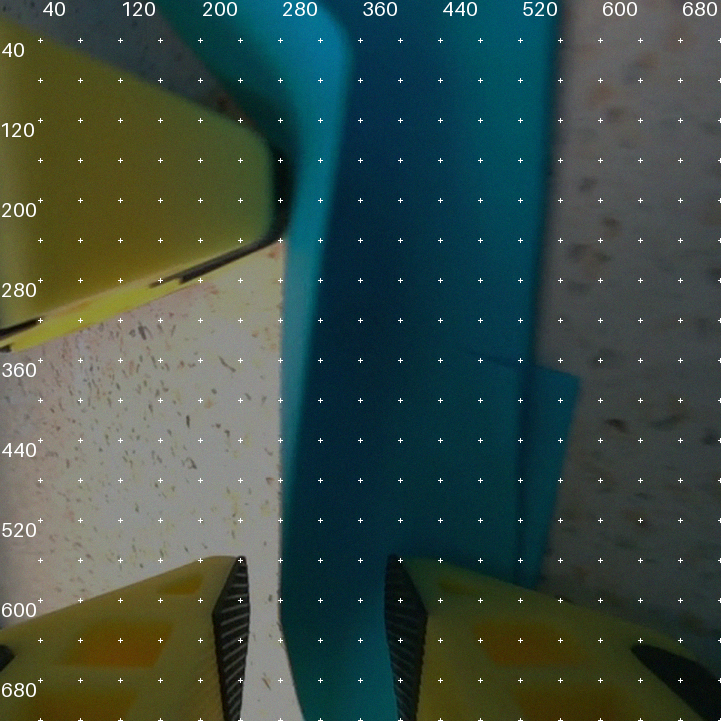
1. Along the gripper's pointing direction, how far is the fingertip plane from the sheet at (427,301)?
0.011 m
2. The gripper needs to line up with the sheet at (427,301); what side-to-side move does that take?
Right: 0.015 m
